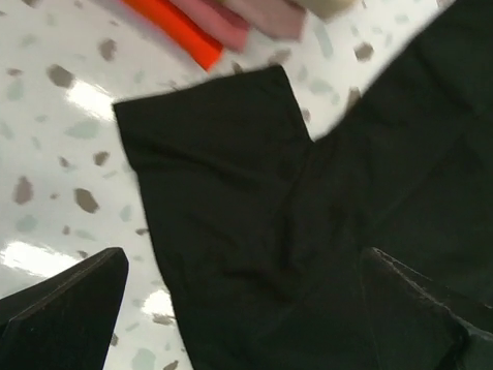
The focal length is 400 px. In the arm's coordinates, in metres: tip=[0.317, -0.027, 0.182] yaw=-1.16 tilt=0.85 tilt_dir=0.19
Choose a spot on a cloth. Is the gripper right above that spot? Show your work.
Cloth: at (454, 171)
Spot straight below the gripper: (197, 217)
Error right in the picture: about 0.241 m
Error up in the picture: about 0.039 m
Picture right, in the arm's axes = (cos(yaw), sin(yaw)) = (cos(-1.16), sin(-1.16)) = (0.399, -0.917)
Picture up, in the arm's axes = (-sin(yaw), cos(yaw)) = (0.917, 0.399)
Move = error right * picture right + error up * picture up = 0.241 * (0.399, -0.917) + 0.039 * (0.917, 0.399) = (0.132, -0.205) m
Goal = tip + move = (0.317, -0.027) + (0.132, -0.205) = (0.449, -0.232) m
Distance to move = sqrt(0.132^2 + (-0.205)^2) = 0.244 m
Lined up (within 0.02 m)? 0.244 >= 0.02, so no
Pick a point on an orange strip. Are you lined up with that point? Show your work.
Orange strip: at (139, 2)
Spot straight below the gripper: (197, 217)
Error right in the picture: about -0.043 m
Error up in the picture: about 0.147 m
Picture right, in the arm's axes = (cos(yaw), sin(yaw)) = (cos(-1.16), sin(-1.16)) = (0.399, -0.917)
Picture up, in the arm's axes = (-sin(yaw), cos(yaw)) = (0.917, 0.399)
Move = error right * picture right + error up * picture up = -0.043 * (0.399, -0.917) + 0.147 * (0.917, 0.399) = (0.118, 0.098) m
Goal = tip + move = (0.317, -0.027) + (0.118, 0.098) = (0.435, 0.071) m
Distance to move = sqrt(0.118^2 + 0.098^2) = 0.153 m
Lined up (within 0.02 m)? 0.153 >= 0.02, so no
